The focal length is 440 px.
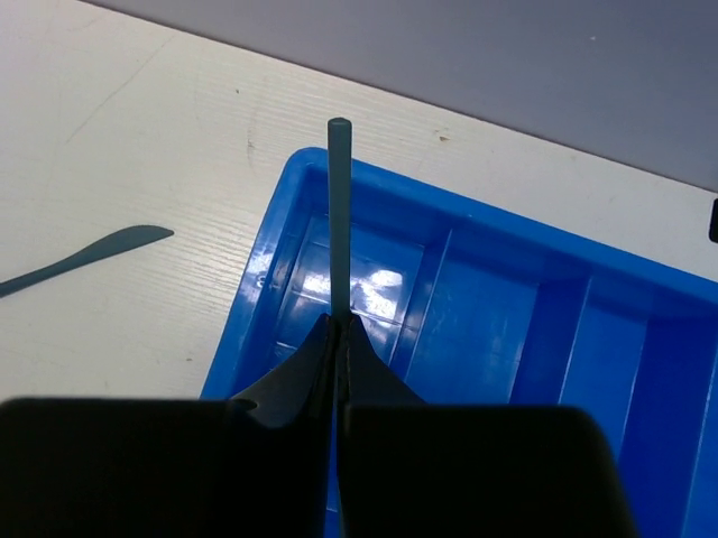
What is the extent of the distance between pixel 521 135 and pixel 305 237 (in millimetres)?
172

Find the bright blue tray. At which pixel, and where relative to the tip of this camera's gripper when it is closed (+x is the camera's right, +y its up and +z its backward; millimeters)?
(494, 325), offset (96, -17, -143)

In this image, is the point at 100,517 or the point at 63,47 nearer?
the point at 100,517

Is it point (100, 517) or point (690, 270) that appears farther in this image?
point (690, 270)

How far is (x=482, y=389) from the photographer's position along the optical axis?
0.287 m

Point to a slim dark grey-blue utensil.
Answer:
(338, 214)

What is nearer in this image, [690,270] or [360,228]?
[360,228]

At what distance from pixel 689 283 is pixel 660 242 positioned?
0.348 feet

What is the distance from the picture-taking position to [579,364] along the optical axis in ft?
0.965

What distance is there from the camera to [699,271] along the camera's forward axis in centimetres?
31.5

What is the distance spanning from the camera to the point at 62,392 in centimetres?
26.9

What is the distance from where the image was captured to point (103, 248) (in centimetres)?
28.2

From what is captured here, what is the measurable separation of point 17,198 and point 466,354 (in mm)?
309

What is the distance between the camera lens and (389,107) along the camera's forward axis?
12.18 inches

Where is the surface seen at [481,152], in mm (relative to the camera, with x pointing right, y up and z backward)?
(87, 87, -311)

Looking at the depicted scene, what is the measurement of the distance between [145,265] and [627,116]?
320mm

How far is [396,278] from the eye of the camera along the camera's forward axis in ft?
0.957

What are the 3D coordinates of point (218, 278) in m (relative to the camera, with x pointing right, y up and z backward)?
(-0.092, -0.002, -0.286)

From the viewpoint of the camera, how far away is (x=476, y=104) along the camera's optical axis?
0.302 meters
